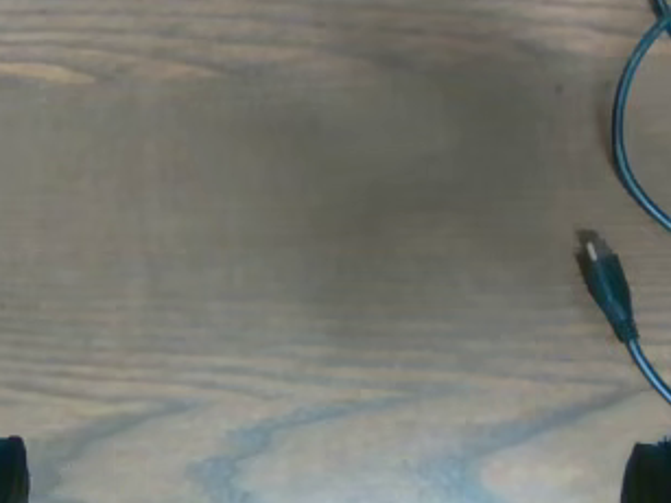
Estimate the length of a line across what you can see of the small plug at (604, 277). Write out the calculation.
Actual size ~ 5.7 cm
Edges: (586, 232), (629, 340)
Size in pixels = sqrt((629 - 586)**2 + (340 - 232)**2) = 116 px
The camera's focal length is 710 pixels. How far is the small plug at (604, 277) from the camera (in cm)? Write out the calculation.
Distance from the camera = focal length * actual size / size in pixels = 710 * 5.7 / 116 = 34.9 cm
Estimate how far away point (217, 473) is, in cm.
34.1
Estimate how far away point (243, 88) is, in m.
0.401
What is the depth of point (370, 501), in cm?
33.3
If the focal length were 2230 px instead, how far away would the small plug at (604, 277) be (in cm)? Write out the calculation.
Distance from the camera = focal length * actual size / size in pixels = 2230 * 5.7 / 116 = 109.6 cm
